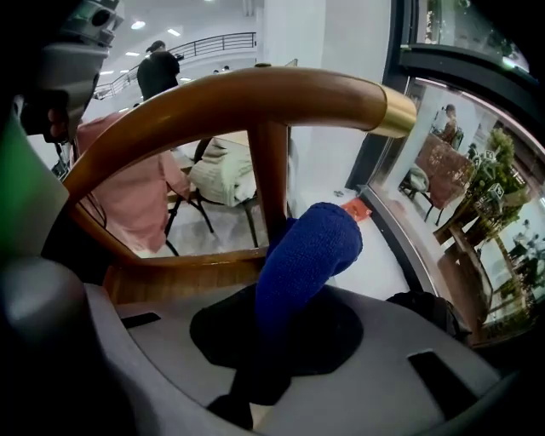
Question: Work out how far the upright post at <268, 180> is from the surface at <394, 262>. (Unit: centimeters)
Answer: approx 57.9 centimeters

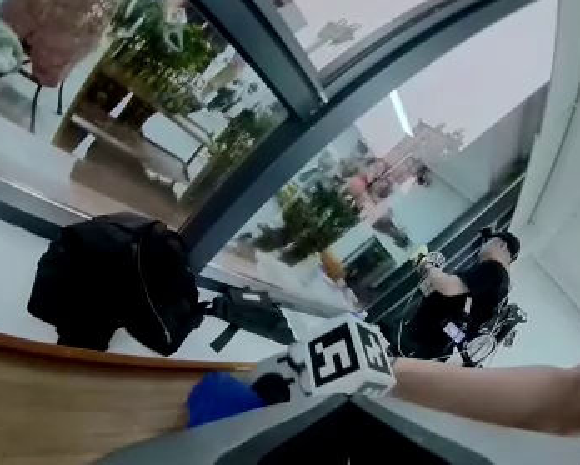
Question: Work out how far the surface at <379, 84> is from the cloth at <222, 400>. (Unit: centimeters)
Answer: approx 71.4 centimeters

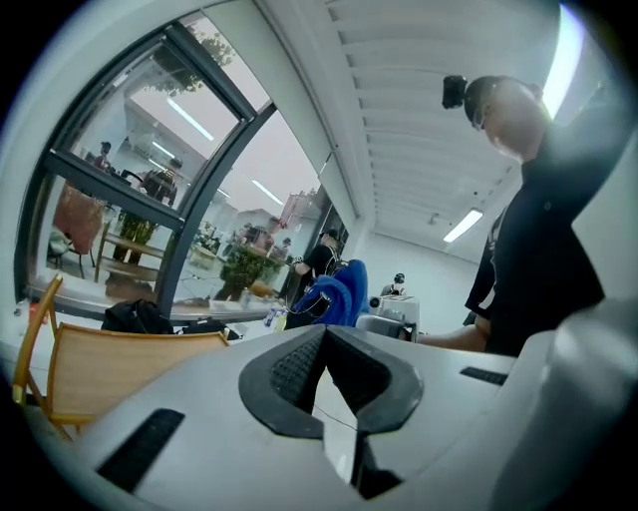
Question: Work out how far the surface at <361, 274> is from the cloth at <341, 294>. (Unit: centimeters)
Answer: approx 2.8 centimeters

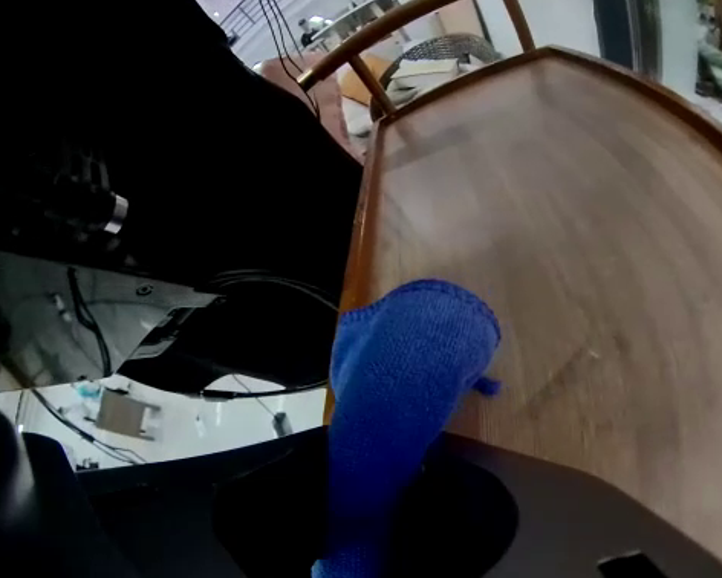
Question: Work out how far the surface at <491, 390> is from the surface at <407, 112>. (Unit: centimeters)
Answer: approx 38.0 centimeters

